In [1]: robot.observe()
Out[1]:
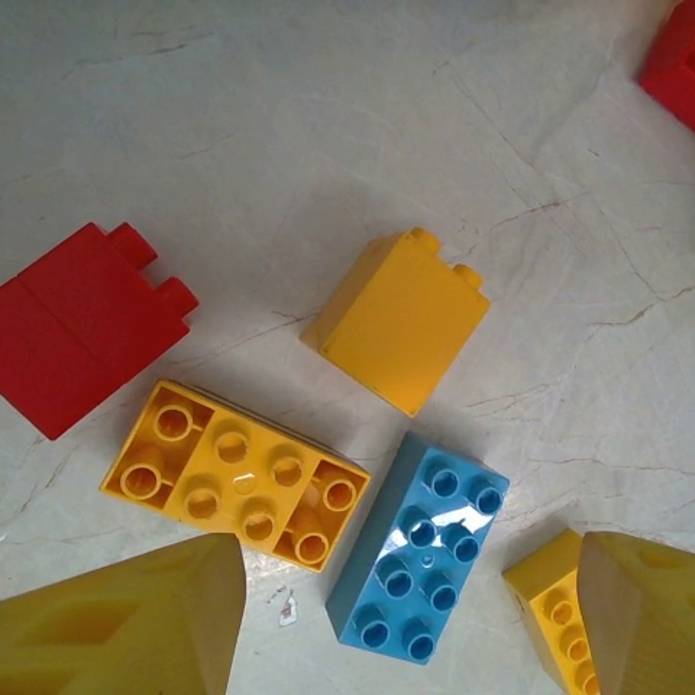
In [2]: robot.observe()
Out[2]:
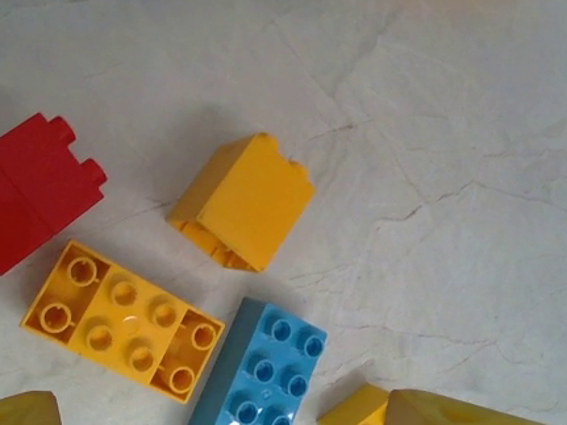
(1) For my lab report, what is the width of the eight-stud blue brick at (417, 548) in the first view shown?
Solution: 3.6 cm.
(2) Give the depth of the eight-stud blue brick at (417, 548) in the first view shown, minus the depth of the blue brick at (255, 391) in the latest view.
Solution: -2.8 cm.
